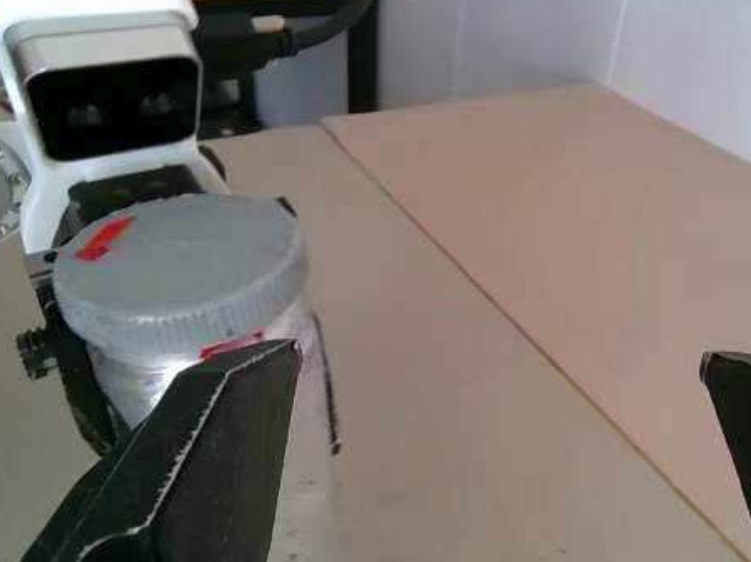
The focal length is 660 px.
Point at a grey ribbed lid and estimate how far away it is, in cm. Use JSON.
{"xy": [201, 270], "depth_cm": 13.2}
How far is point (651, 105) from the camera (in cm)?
80.0
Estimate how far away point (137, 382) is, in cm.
13.5
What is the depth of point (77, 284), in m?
0.130
